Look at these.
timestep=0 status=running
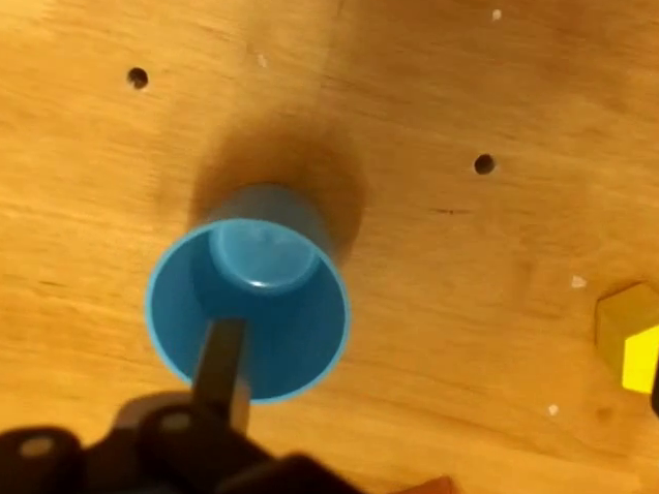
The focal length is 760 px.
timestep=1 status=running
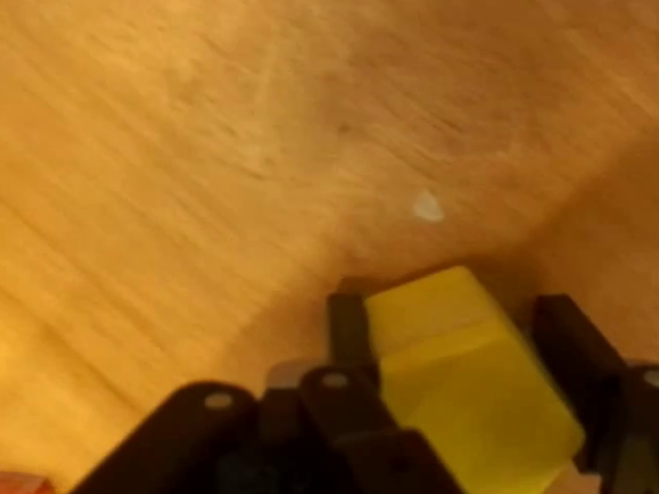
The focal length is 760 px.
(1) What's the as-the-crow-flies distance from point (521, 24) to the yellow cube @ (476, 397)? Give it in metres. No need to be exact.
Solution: 0.08
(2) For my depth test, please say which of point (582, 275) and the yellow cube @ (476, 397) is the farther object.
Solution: point (582, 275)
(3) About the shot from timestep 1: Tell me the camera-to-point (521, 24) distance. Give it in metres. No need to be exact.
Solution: 0.16
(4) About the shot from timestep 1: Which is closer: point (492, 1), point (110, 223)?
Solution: point (492, 1)
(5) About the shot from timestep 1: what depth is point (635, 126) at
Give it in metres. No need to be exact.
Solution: 0.16
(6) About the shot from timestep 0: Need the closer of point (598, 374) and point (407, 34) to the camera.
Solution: point (407, 34)
